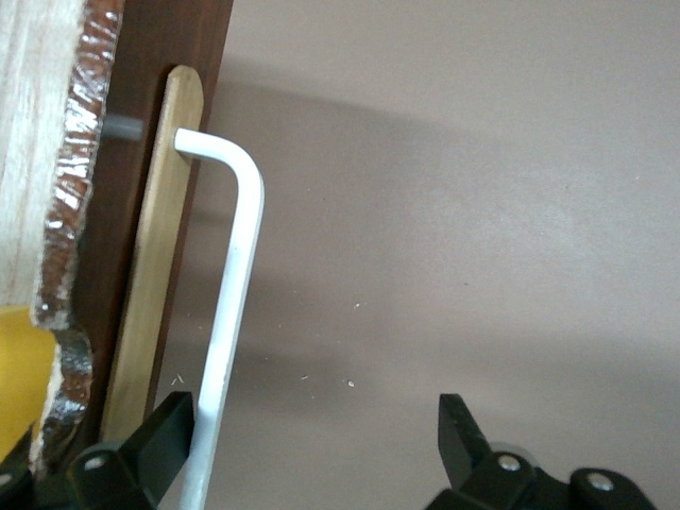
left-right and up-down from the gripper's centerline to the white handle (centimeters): left 4 and up 10
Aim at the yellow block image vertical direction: up
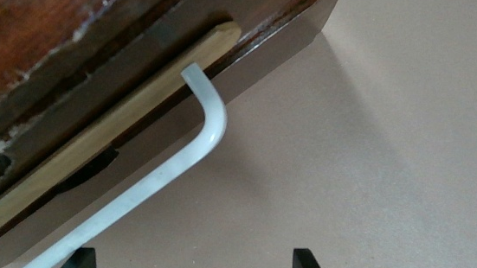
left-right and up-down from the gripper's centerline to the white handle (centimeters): right 1 and up 7
